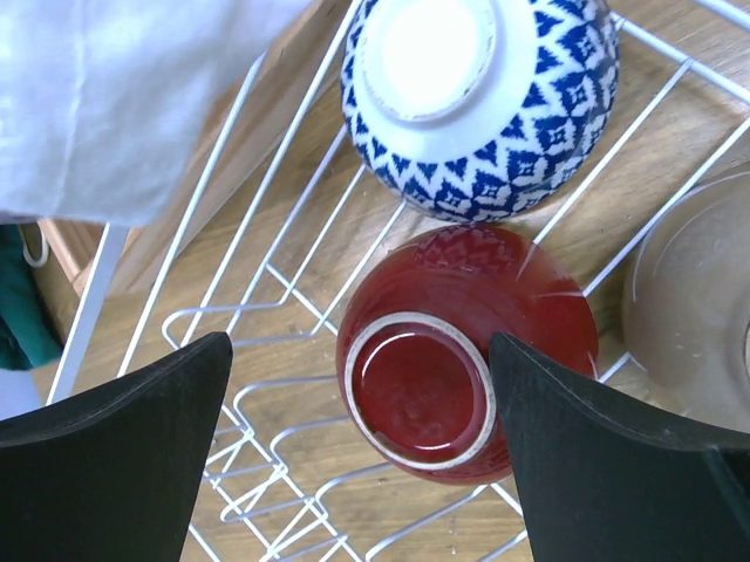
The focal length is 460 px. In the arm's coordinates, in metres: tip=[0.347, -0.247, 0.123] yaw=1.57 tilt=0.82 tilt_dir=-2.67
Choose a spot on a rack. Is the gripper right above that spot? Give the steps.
Rack: pixel (272, 474)
Going straight down, the gripper lands at: (386, 329)
Offset right in the image ≈ -0.132 m
Offset up in the image ≈ -0.144 m
Image right, in the arm's axes = (cos(yaw), sin(yaw)) = (cos(1.57), sin(1.57)) = (0.001, 1.000)
Image up, in the arm's axes = (-sin(yaw), cos(yaw)) = (-1.000, 0.001)
Move = offset right × image right + offset up × image up = -0.132 × (0.001, 1.000) + (-0.144) × (-1.000, 0.001) = (0.144, -0.132) m
Goal = tip + move = (0.347, -0.247) + (0.144, -0.132) = (0.491, -0.379) m
Length of the move = √(0.144² + (-0.132)²) = 0.195 m
Lined up (within 0.02 m)? 0.195 ≥ 0.02, so no
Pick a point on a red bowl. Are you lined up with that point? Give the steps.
Red bowl: pixel (423, 316)
Going straight down, the gripper lands at: (386, 329)
Offset right in the image ≈ 0.014 m
Offset up in the image ≈ 0.006 m
Image right, in the arm's axes = (cos(yaw), sin(yaw)) = (cos(1.57), sin(1.57)) = (0.001, 1.000)
Image up, in the arm's axes = (-sin(yaw), cos(yaw)) = (-1.000, 0.001)
Move = offset right × image right + offset up × image up = 0.014 × (0.001, 1.000) + 0.006 × (-1.000, 0.001) = (-0.006, 0.014) m
Goal = tip + move = (0.347, -0.247) + (-0.006, 0.014) = (0.341, -0.233) m
Length of the move = √((-0.006)² + 0.014²) = 0.015 m
Lined up (within 0.02 m)? 0.015 < 0.02, so yes
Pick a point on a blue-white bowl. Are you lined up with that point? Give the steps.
Blue-white bowl: pixel (477, 102)
Going straight down, the gripper lands at: (386, 329)
Offset right in the image ≈ 0.028 m
Offset up in the image ≈ 0.078 m
Image right, in the arm's axes = (cos(yaw), sin(yaw)) = (cos(1.57), sin(1.57)) = (0.001, 1.000)
Image up, in the arm's axes = (-sin(yaw), cos(yaw)) = (-1.000, 0.001)
Move = offset right × image right + offset up × image up = 0.028 × (0.001, 1.000) + 0.078 × (-1.000, 0.001) = (-0.078, 0.028) m
Goal = tip + move = (0.347, -0.247) + (-0.078, 0.028) = (0.269, -0.219) m
Length of the move = √((-0.078)² + 0.028²) = 0.083 m
Lined up (within 0.02 m)? 0.083 ≥ 0.02, so no
